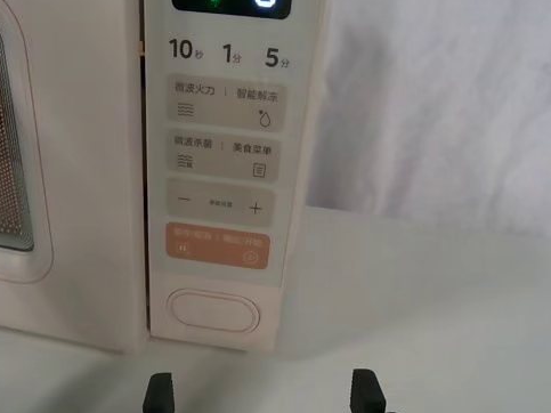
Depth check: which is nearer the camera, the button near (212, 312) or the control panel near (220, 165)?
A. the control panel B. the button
A.
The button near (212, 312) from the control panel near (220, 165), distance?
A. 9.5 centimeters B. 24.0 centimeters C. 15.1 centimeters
A.
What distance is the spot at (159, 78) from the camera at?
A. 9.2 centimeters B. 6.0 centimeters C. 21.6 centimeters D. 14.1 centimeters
C.
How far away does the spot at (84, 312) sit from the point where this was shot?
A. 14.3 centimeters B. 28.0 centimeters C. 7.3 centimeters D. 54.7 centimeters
B.
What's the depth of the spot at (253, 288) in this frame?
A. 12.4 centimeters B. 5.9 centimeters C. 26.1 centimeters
C.
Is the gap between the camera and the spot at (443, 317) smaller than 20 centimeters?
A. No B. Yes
A.
